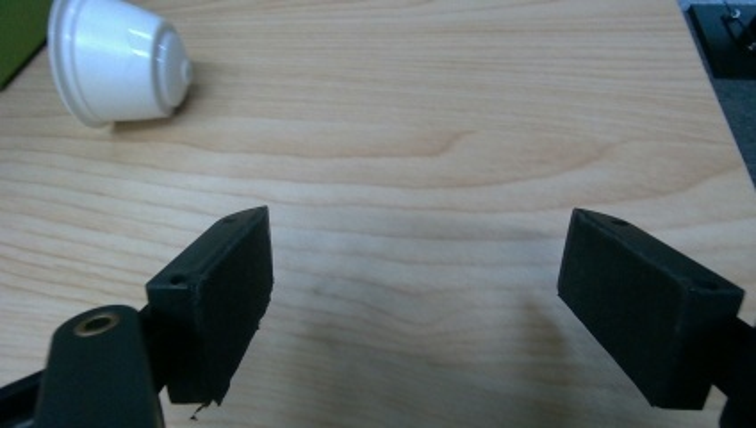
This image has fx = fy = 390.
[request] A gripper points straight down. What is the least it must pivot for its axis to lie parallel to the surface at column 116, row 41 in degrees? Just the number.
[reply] 47
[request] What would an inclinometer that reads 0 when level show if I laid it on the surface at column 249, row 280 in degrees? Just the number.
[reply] 90
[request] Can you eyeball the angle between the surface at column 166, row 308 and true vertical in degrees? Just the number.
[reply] 43
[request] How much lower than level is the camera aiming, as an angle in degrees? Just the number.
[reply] 58
